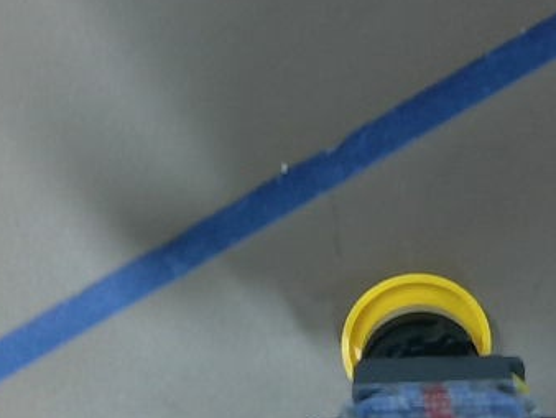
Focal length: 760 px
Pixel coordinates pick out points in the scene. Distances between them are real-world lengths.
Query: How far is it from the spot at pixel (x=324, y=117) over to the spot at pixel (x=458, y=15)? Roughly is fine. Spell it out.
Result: forty-two millimetres
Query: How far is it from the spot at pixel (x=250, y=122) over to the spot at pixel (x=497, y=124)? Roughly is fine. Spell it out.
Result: sixty-three millimetres
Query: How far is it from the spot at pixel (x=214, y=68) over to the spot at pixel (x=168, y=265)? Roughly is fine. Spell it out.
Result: fifty-three millimetres
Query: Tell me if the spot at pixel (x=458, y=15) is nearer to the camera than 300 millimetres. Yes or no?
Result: yes
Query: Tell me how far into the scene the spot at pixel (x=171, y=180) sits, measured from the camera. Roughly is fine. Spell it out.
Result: two hundred millimetres
